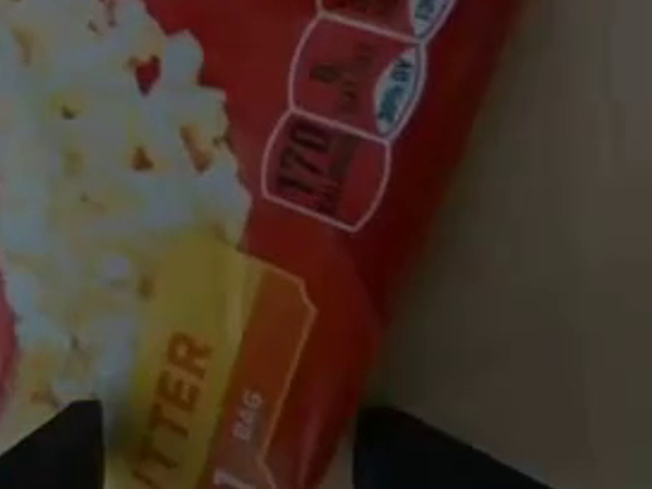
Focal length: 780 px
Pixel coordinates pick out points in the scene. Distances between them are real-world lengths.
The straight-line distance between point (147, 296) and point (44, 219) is 0.7 inches.
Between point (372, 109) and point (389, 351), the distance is 1.4 inches.
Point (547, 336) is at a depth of 4.2 inches.
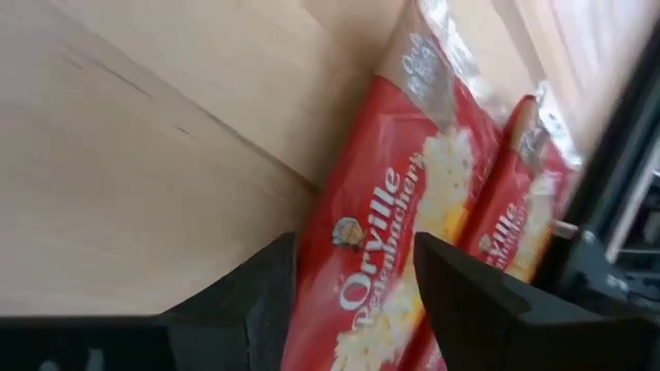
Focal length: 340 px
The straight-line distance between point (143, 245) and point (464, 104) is 5.0 inches.
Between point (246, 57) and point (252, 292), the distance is 2.7 inches.
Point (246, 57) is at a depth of 3.9 inches.
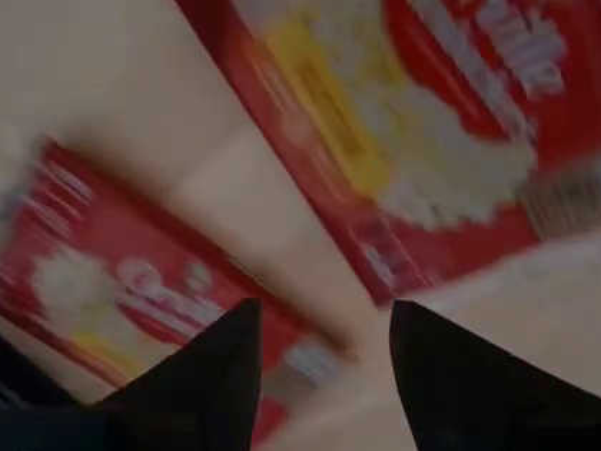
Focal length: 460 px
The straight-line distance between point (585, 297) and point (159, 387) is 7.4 inches.
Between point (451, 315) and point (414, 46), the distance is 4.6 inches.
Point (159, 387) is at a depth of 2.5 inches.
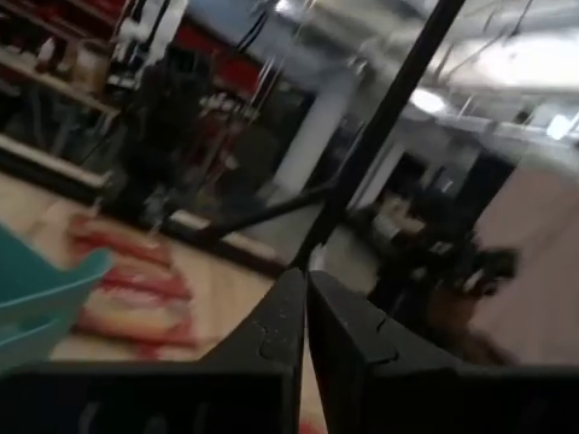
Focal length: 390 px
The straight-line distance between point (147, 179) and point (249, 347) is 26.9 inches.
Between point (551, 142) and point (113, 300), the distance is 184.6 inches.
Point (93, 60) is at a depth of 106.7 inches.
